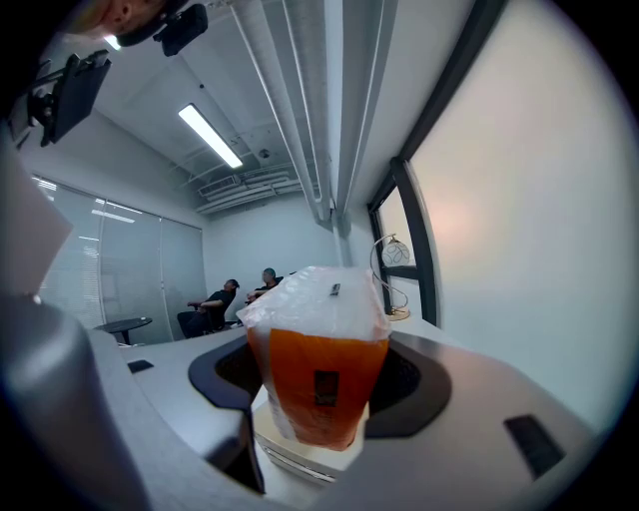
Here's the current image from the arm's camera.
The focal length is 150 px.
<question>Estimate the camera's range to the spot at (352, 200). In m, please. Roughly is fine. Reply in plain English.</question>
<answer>The spot at (352, 200) is at a depth of 1.71 metres.</answer>
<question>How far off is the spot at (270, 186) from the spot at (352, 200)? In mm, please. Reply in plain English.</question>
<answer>The estimated distance from the spot at (270, 186) to the spot at (352, 200) is 1738 millimetres.</answer>
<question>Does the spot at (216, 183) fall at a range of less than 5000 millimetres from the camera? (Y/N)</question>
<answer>Y</answer>
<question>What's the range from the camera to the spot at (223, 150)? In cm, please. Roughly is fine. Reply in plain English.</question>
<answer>The spot at (223, 150) lies at roughly 160 centimetres from the camera.</answer>
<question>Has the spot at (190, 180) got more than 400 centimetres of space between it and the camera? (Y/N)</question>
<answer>N</answer>
